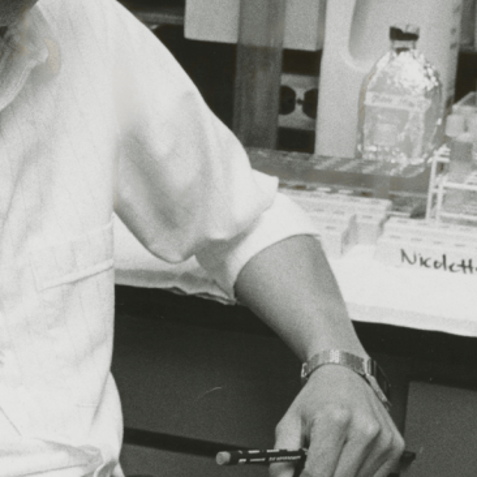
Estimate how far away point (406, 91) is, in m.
2.129
